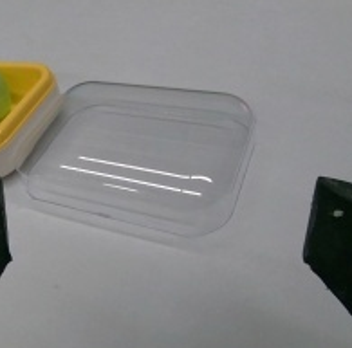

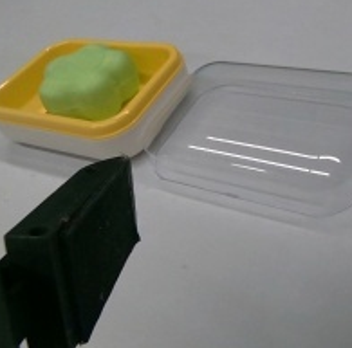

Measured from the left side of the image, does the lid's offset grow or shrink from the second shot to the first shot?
shrink
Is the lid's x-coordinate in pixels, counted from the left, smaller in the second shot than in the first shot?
no
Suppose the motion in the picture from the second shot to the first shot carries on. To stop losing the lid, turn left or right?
left
